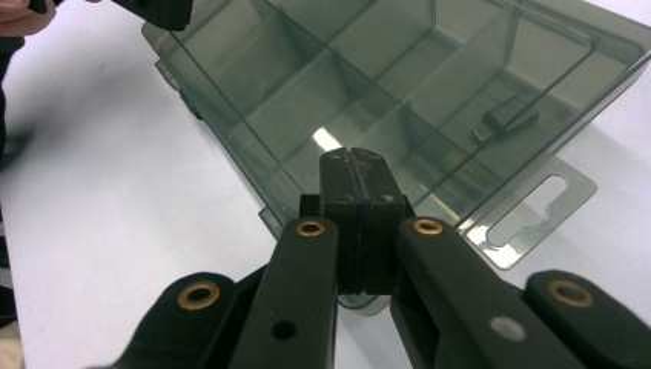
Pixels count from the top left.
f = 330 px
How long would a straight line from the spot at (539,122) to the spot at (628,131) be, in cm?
approximately 3.4 centimetres
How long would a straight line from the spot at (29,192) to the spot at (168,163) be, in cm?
approximately 13.6 centimetres
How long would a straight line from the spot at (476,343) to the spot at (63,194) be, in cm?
approximately 29.5 centimetres
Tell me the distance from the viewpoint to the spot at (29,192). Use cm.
approximately 26.1 centimetres
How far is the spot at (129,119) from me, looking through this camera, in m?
approximately 0.253 metres
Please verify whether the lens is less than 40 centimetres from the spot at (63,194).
yes
